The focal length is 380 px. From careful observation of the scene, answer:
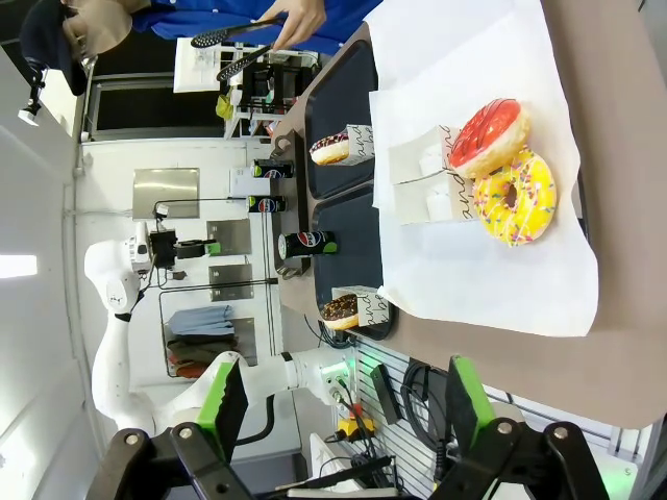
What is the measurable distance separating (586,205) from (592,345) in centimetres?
12.1

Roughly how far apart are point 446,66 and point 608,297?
0.996 ft

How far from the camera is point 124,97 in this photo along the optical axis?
311.6 cm

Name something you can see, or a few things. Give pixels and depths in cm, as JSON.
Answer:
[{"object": "pink donut", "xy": [498, 135], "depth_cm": 28.6}, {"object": "yellow donut", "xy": [516, 197], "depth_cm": 29.7}, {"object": "tabletop", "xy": [625, 207], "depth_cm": 23.3}, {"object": "white paper sheet", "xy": [469, 280], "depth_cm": 39.6}]

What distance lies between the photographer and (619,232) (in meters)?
0.242

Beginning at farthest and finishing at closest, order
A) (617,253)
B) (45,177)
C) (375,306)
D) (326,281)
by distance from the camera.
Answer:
(45,177), (326,281), (375,306), (617,253)

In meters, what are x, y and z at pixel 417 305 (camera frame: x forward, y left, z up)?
(0.477, -0.115, -0.056)

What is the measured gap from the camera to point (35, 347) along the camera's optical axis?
81.76 inches

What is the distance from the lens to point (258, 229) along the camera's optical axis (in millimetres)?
3302

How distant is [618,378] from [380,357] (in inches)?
25.41

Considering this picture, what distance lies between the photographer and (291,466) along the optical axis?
3.099 meters

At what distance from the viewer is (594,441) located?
331mm

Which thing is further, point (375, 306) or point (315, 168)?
point (315, 168)

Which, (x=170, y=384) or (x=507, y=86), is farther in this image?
(x=170, y=384)

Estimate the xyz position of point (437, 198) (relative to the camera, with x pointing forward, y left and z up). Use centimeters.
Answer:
(40.4, -12.0, 7.0)

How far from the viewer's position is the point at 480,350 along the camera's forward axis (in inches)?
16.06

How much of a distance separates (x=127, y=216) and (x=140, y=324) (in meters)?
0.956

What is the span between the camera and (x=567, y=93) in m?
0.268
